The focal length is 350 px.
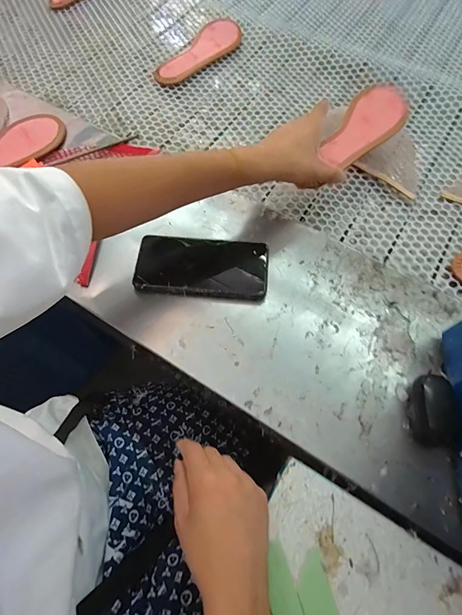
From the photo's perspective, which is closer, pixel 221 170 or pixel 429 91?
pixel 221 170

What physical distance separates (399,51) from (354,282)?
549mm

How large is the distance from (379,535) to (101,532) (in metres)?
0.289

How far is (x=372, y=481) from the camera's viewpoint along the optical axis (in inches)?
13.28

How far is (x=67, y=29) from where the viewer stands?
2.347 feet

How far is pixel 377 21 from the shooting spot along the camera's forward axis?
0.712m

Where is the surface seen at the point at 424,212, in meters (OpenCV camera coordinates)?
(0.282, -0.138, 0.504)

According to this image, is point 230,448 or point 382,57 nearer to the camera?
point 230,448

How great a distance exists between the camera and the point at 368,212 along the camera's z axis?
0.502 metres

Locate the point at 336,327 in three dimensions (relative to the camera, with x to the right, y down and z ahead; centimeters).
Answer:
(12.5, 2.4, 40.9)

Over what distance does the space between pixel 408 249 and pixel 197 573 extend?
0.447 metres

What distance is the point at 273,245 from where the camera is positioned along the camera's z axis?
45.5 centimetres

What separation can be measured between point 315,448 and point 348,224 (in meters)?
0.309

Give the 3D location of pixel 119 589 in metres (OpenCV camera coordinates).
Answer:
(-0.120, 0.302, 0.371)

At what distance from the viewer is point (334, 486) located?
1.131ft

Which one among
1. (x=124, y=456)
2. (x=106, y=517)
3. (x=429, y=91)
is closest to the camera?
(x=106, y=517)

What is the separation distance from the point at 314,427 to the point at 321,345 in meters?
0.092

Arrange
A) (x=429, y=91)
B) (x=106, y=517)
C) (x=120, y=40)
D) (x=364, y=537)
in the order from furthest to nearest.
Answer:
(x=120, y=40) > (x=429, y=91) > (x=106, y=517) > (x=364, y=537)

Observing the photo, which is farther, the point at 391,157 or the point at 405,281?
the point at 391,157

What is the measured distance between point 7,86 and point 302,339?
65.8 centimetres

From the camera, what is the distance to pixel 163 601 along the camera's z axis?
38.1 cm

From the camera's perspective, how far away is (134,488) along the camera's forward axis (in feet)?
1.403

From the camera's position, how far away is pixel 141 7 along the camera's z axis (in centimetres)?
74.3
